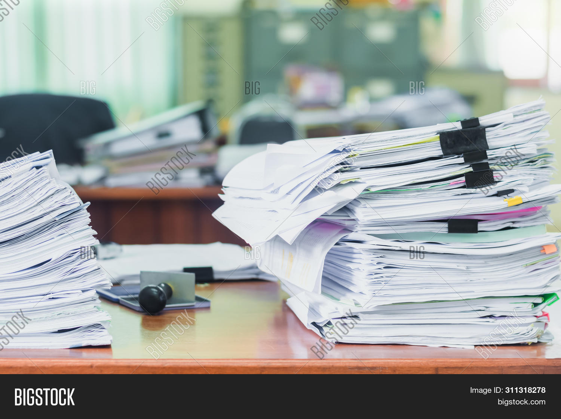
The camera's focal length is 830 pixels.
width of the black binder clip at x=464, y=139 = 0.050 meters
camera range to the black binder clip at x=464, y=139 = 0.915 meters
